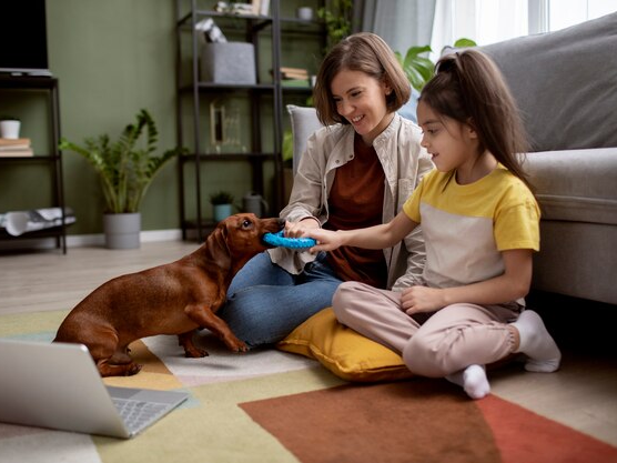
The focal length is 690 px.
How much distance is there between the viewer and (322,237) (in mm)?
1690

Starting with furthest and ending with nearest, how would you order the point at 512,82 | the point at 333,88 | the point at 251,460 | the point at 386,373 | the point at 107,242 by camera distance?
the point at 107,242
the point at 512,82
the point at 333,88
the point at 386,373
the point at 251,460

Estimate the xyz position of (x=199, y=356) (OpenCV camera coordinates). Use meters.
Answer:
(-0.28, 0.32, 1.75)

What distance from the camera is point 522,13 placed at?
341 centimetres

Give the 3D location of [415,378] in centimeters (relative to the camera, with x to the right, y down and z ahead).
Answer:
(24, 33, 153)

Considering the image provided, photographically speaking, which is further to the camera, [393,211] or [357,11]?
[357,11]

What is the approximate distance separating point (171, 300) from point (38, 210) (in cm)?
271

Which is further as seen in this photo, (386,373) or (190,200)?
(190,200)

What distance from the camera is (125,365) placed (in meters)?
1.60

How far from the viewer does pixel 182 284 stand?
1.64m

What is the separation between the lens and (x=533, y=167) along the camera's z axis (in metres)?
1.71

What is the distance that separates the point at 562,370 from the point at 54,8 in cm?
375

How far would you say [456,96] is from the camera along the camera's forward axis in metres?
1.51

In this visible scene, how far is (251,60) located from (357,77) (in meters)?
2.73

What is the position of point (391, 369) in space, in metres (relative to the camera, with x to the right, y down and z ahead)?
(0.18, 0.30, 1.49)

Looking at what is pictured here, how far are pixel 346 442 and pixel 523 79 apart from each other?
5.10ft

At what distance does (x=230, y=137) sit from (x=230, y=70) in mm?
492

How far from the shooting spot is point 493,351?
143 cm

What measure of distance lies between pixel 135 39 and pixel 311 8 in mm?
1258

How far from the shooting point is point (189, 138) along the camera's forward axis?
4583 mm

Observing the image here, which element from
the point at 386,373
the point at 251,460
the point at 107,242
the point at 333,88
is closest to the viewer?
the point at 251,460

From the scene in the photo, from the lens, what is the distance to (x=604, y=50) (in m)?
2.08

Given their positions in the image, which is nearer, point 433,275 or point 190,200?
point 433,275
